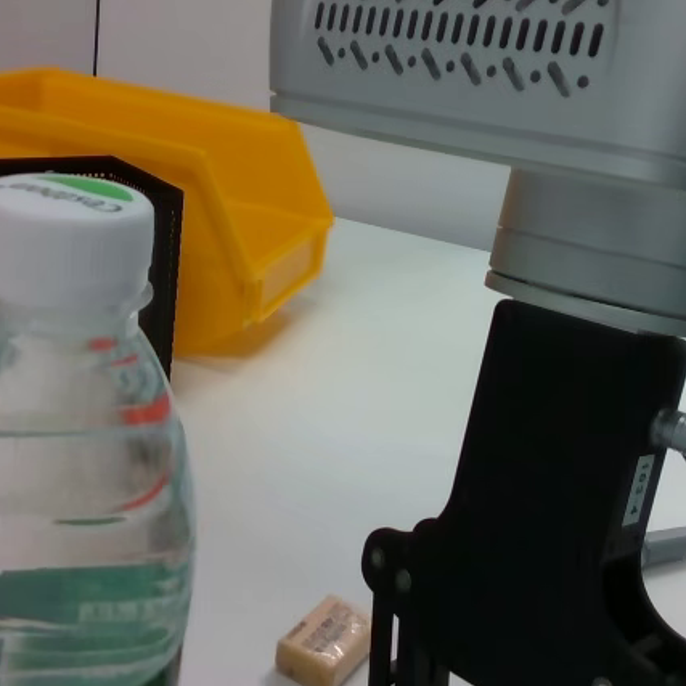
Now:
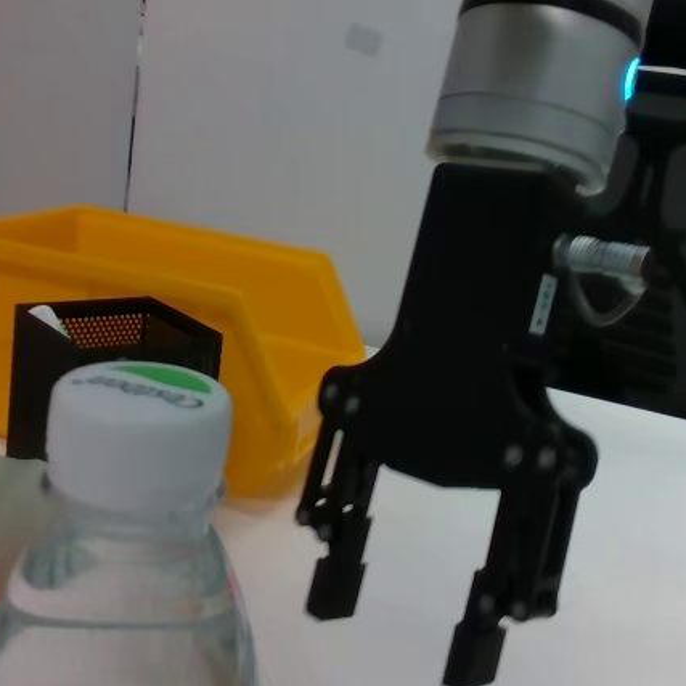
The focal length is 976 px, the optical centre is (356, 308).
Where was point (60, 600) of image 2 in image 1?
out of view
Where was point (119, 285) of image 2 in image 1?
[81, 144]
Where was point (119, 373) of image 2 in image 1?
[43, 181]
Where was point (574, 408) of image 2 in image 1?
hidden
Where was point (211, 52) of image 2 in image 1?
out of view
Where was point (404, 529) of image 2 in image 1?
[367, 385]
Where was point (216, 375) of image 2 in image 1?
[177, 231]
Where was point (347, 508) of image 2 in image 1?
moved
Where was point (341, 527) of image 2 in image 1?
moved
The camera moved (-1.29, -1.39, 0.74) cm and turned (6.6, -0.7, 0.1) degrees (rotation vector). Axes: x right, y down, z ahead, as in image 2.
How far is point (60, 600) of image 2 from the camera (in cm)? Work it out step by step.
Same point in image 1: out of view, so can't triangulate
Depth by eye ≈ 16.7 cm
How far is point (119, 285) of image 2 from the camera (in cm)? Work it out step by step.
Same point in image 1: (81, 144)
Lens distortion: small
With the camera's turn undone = (81, 144) rotated by (-6.6, 0.7, -0.1) degrees = (97, 259)
Disparity in y = 259 − 285 = -26 px
Pixels from centre = 259 − 308 = -49 px
Depth = (focal length × move down − pixels from centre × move ahead) / disparity = (976 × (-1.39) − (-49) × 0.74) / (-26) = (-1356.64 − (-36.26)) / (-26) = -1320.38 / (-26) = 50.8 cm
